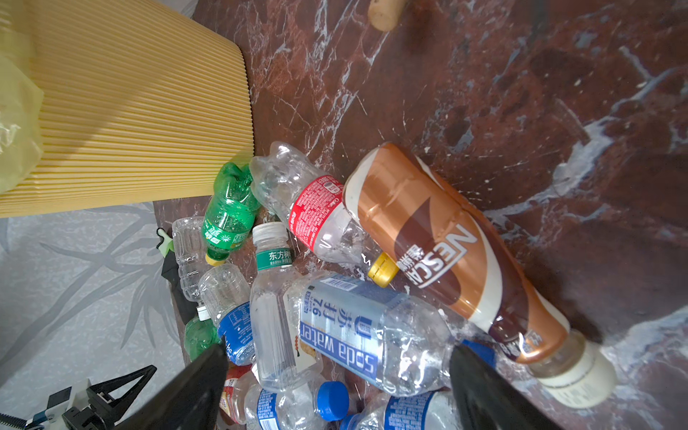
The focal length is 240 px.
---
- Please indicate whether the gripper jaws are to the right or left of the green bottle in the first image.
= right
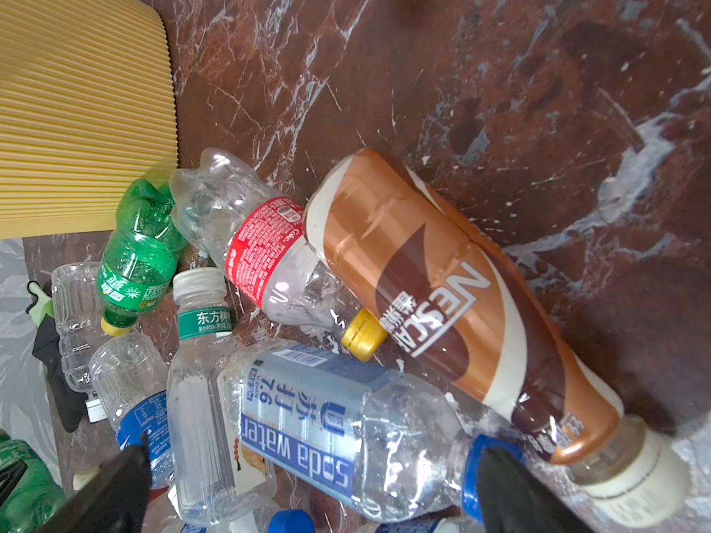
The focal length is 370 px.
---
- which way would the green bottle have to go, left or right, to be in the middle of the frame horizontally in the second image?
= right
